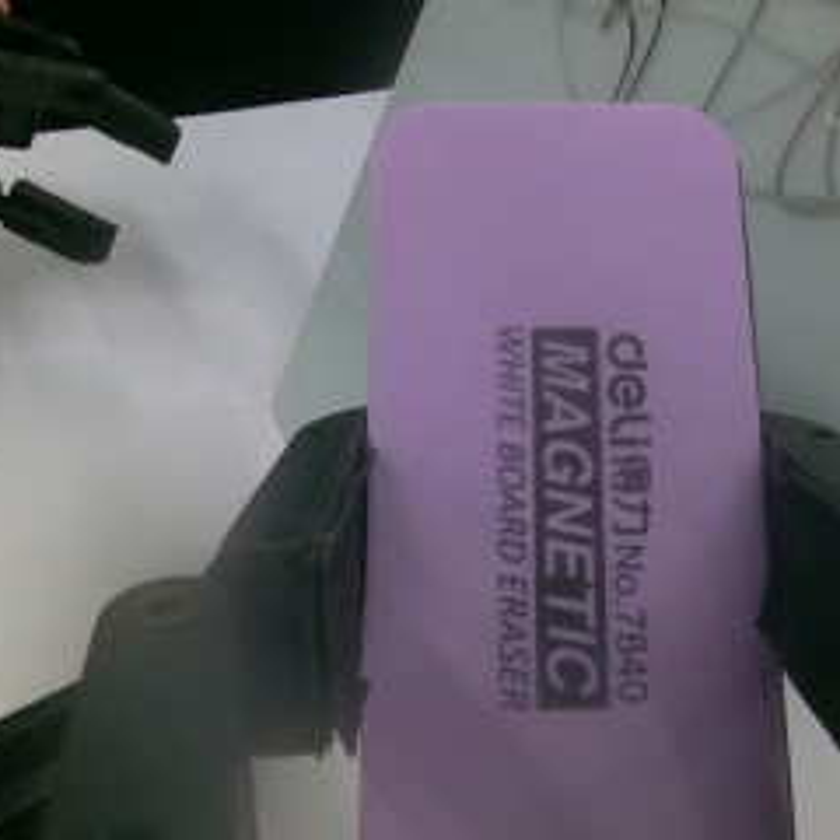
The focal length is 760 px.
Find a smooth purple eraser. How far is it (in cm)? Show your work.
Pixel: (572, 708)
Endpoints: (376, 472), (761, 472)
Apparent size = 761 - 376 = 385 px
Actual size ≈ 4.4 cm
Depth = focal length * actual size / apparent size = 760 * 4.4 / 385 = 8.7 cm
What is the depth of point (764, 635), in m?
0.084
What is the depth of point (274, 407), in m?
0.345
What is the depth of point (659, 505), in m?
0.085
